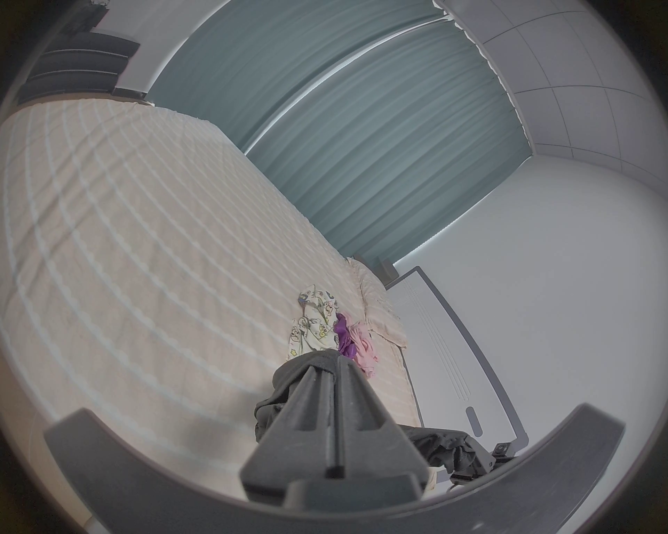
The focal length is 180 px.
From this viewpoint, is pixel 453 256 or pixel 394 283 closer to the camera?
pixel 453 256

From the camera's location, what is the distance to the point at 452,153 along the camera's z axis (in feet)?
4.356

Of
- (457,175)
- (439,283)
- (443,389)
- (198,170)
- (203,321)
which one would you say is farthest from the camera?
(457,175)

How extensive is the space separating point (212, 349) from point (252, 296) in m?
0.189

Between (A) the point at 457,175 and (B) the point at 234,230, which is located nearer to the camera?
(B) the point at 234,230

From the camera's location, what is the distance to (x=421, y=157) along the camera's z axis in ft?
4.487

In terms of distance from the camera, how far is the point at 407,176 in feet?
4.780

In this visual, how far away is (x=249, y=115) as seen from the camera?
46.06 inches

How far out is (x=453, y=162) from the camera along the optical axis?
1.366 m

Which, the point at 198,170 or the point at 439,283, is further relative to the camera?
the point at 439,283

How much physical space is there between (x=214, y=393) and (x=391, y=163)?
177.5 centimetres

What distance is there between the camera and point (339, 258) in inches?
52.87

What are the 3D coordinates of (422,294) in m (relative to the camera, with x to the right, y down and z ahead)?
(0.685, 0.218, 1.297)

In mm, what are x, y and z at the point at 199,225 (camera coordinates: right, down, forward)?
(-386, -120, 438)

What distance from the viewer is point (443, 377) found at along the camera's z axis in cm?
78.8

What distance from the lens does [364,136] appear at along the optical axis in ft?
4.262

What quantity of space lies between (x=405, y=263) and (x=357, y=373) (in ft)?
5.993

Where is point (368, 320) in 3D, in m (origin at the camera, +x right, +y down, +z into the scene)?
(0.195, 0.297, 0.965)

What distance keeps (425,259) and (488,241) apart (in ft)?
1.900

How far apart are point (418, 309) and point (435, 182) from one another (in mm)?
1189

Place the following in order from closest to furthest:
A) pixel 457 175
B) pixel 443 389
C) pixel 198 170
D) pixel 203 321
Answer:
pixel 203 321 → pixel 198 170 → pixel 443 389 → pixel 457 175

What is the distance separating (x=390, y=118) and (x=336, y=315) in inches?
63.37

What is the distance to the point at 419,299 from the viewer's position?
1.291m
